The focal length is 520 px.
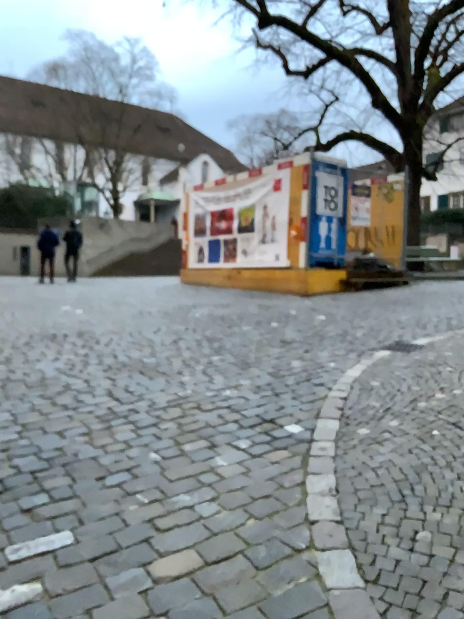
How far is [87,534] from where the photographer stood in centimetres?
225

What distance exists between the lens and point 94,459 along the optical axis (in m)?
2.99

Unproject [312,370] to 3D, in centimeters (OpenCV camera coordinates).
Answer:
(75, 63, 485)

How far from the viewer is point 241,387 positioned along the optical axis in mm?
4398

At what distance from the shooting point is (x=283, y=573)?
80.0 inches

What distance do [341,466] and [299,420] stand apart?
0.73m

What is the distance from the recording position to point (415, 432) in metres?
3.30

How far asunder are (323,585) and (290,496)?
0.67m

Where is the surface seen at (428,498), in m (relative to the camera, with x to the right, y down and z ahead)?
(0.96, 0.95, 2.53)

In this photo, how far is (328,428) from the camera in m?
3.47

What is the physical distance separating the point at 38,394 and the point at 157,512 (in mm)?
2142

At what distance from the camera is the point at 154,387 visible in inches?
173

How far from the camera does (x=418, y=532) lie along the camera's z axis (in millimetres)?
2266

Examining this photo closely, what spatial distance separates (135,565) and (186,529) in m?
0.32

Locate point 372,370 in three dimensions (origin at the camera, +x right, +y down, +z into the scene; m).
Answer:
(1.29, 0.61, 4.75)

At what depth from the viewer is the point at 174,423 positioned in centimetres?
358

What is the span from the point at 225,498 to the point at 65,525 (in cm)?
76
